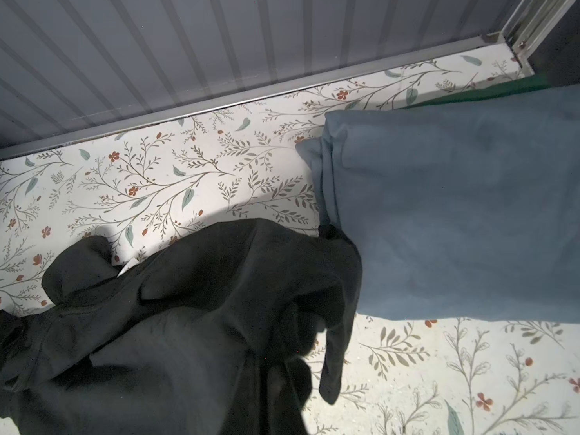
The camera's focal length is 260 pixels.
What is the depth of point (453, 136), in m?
0.270
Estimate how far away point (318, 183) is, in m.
0.315
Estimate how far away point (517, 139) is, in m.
0.262
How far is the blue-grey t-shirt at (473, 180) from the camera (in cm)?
24.5
